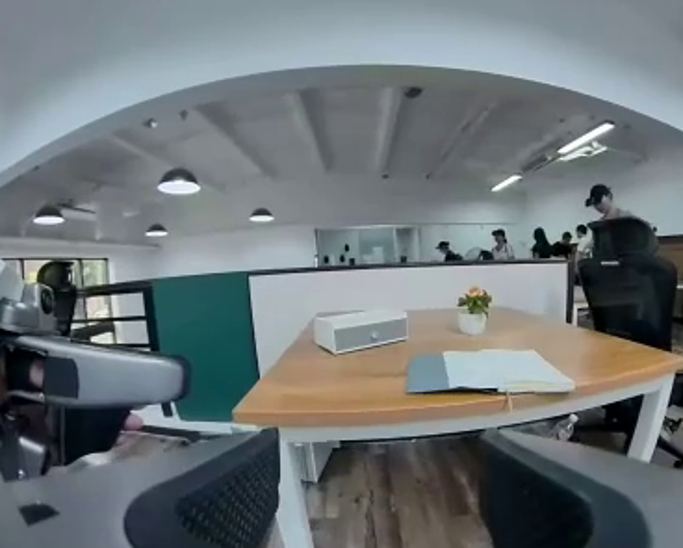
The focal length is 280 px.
(1) Find the distance between the surface at (171, 392) and the camera. Tell me briefly.
Solution: The distance between the lens and the surface at (171, 392) is 0.14 m.
(2) Find the distance between the surface at (505, 305) and the camera. Tell me briefly.
Solution: The distance between the lens and the surface at (505, 305) is 1.38 m.
(3) Find the distance between the surface at (552, 311) and the camera. Tell me briefly.
Solution: The distance between the lens and the surface at (552, 311) is 1.36 m.
(4) Find the distance between the surface at (451, 528) and the camera. Tell me briefly.
Solution: The distance between the lens and the surface at (451, 528) is 0.78 m.
(5) Find the distance between the surface at (494, 292) and the camera. Tell me briefly.
Solution: The distance between the lens and the surface at (494, 292) is 1.39 m.
(6) Find the distance between the surface at (258, 184) and the camera. Tell me briefly.
Solution: The distance between the lens and the surface at (258, 184) is 5.66 m.
(7) From where this photo was taken, how far away is the surface at (136, 394)? Tell me briefly.
Solution: The z-distance from the camera to the surface at (136, 394) is 0.13 m.
(8) Let me check the distance from the surface at (451, 528) to the surface at (552, 311). Tell me briefly.
Solution: The distance separating the surface at (451, 528) and the surface at (552, 311) is roughly 1.26 m.
